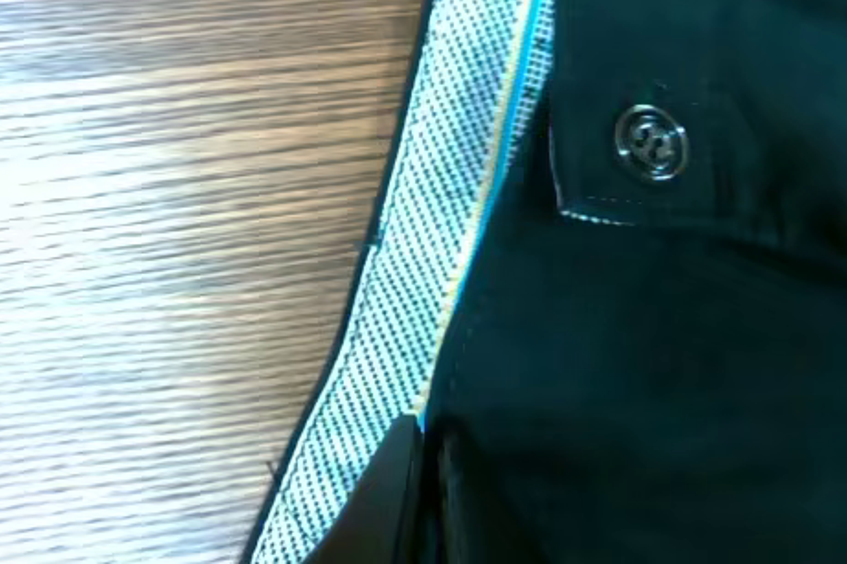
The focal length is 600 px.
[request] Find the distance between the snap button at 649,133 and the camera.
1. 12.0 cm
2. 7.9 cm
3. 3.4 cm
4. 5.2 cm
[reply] 1
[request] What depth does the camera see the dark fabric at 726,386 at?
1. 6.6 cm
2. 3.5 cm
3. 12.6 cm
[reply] 3
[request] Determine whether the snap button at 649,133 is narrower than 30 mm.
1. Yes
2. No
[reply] 1
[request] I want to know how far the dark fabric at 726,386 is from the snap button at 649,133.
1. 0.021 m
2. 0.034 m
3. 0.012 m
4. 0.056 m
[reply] 4
